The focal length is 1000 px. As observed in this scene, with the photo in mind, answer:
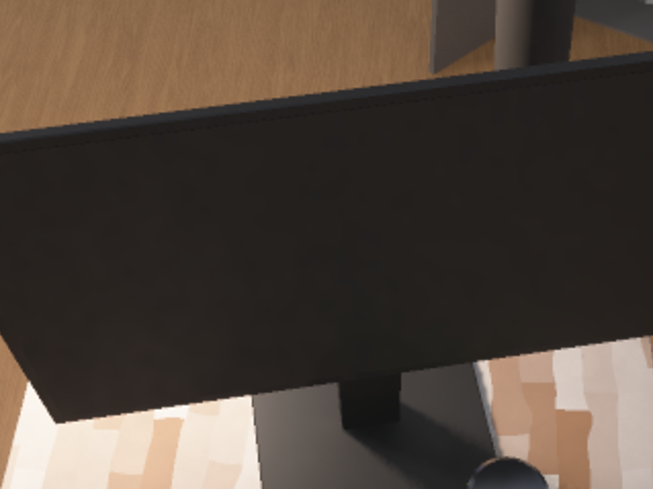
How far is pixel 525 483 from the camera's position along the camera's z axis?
78.0cm

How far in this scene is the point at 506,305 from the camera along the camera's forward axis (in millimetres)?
785

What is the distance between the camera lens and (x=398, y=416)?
933 mm

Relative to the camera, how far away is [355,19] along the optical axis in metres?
2.249

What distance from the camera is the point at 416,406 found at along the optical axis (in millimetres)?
951

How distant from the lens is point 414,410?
949 mm

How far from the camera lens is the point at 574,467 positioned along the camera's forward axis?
36.01 inches
